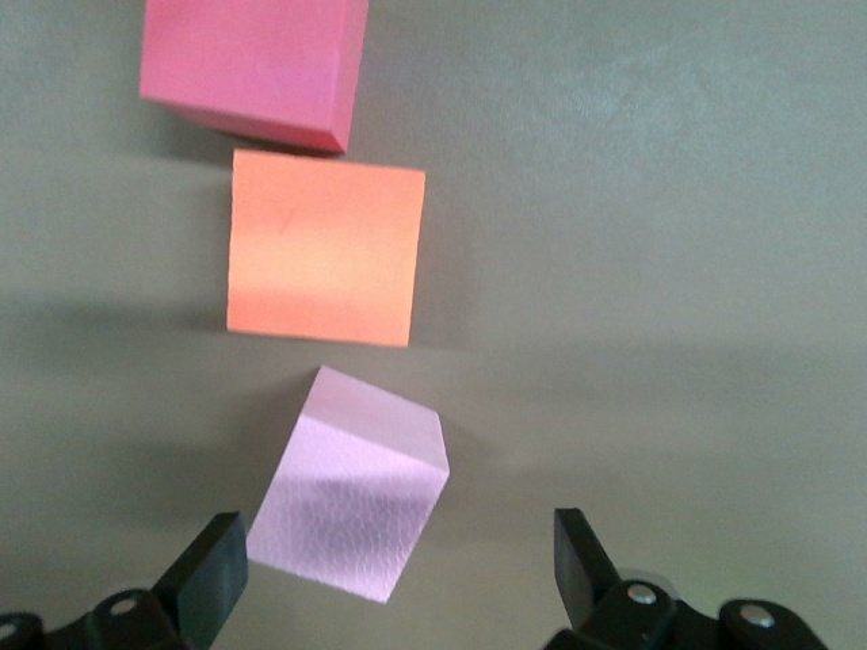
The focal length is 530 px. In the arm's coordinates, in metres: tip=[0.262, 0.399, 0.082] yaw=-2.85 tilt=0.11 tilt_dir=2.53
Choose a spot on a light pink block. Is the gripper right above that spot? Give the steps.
Light pink block: at (348, 485)
Going straight down, the gripper lands at: (401, 476)
Gap right in the picture: about -0.018 m
Gap up in the picture: about -0.002 m
Picture right, in the arm's axes = (cos(yaw), sin(yaw)) = (cos(-2.85), sin(-2.85)) = (-0.958, -0.287)
Picture up, in the arm's axes = (-sin(yaw), cos(yaw)) = (0.287, -0.958)
Move = gap right * picture right + gap up * picture up = -0.018 * (-0.958, -0.287) + (-0.002) * (0.287, -0.958) = (0.017, 0.007) m
New position = tip + move = (0.262, 0.399) + (0.017, 0.007) = (0.279, 0.406) m
Distance to move = sqrt(0.017^2 + 0.007^2) = 0.018 m
Lined up (within 0.02 m)? 0.018 < 0.02, so yes
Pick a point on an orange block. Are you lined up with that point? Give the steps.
Orange block: at (324, 248)
Going straight down, the gripper lands at: (401, 476)
Gap right in the picture: about -0.023 m
Gap up in the picture: about 0.082 m
Picture right, in the arm's axes = (cos(yaw), sin(yaw)) = (cos(-2.85), sin(-2.85)) = (-0.958, -0.287)
Picture up, in the arm's axes = (-sin(yaw), cos(yaw)) = (0.287, -0.958)
Move = gap right * picture right + gap up * picture up = -0.023 * (-0.958, -0.287) + 0.082 * (0.287, -0.958) = (0.046, -0.072) m
New position = tip + move = (0.262, 0.399) + (0.046, -0.072) = (0.308, 0.327) m
Distance to move = sqrt(0.046^2 + (-0.072)^2) = 0.085 m
Lined up (within 0.02 m)? 0.085 >= 0.02, so no
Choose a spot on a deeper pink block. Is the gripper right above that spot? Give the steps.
Deeper pink block: at (254, 69)
Going straight down, the gripper lands at: (401, 476)
Gap right in the picture: about -0.041 m
Gap up in the picture: about 0.138 m
Picture right, in the arm's axes = (cos(yaw), sin(yaw)) = (cos(-2.85), sin(-2.85)) = (-0.958, -0.287)
Picture up, in the arm's axes = (-sin(yaw), cos(yaw)) = (0.287, -0.958)
Move = gap right * picture right + gap up * picture up = -0.041 * (-0.958, -0.287) + 0.138 * (0.287, -0.958) = (0.079, -0.120) m
New position = tip + move = (0.262, 0.399) + (0.079, -0.120) = (0.341, 0.279) m
Distance to move = sqrt(0.079^2 + (-0.120)^2) = 0.144 m
Lined up (within 0.02 m)? 0.144 >= 0.02, so no
